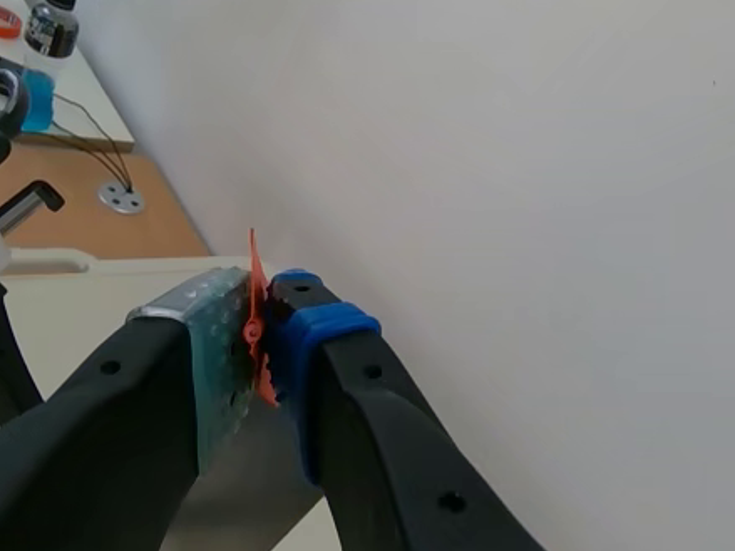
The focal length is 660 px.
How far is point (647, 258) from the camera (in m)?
0.585
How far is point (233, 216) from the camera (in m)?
1.002
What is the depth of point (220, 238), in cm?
102.7
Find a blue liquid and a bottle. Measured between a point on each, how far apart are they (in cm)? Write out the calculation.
Blue liquid: pixel (44, 81), depth ≈ 100.0 cm
Bottle: pixel (52, 27), depth ≈ 92.4 cm
Offset in the image plane ≈ 6.9 cm
Depth offset = 100.0 - 92.4 = 7.6 cm
Distance = √(offset in the image plane² + depth offset²) = √(6.9² + 7.6²) = 10.3 cm
